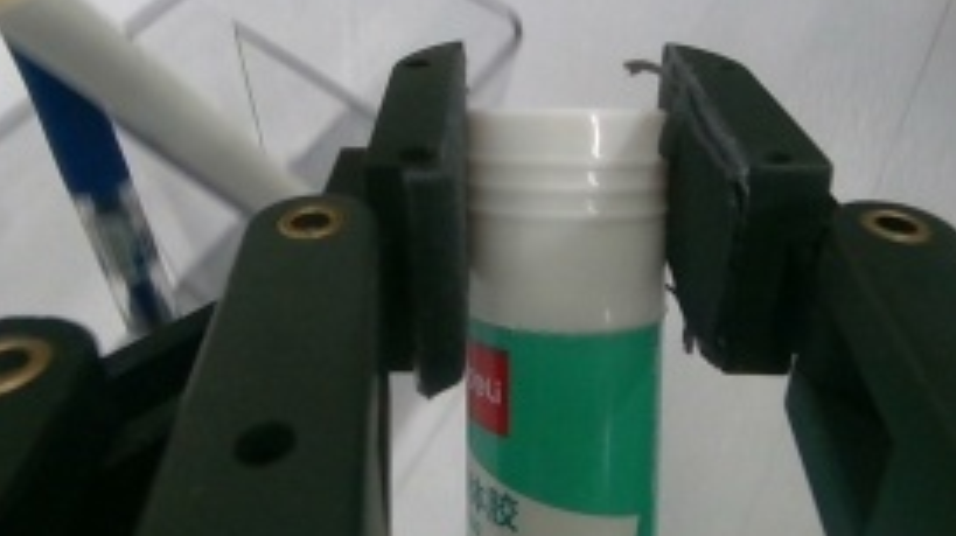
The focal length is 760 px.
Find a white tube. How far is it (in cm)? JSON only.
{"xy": [50, 22], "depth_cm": 12.4}
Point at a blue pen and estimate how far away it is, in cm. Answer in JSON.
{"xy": [75, 124], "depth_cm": 14.3}
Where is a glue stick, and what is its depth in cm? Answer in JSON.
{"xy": [565, 166], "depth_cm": 9.8}
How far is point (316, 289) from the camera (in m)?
0.069
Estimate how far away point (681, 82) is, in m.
0.103
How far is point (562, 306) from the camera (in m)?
0.098
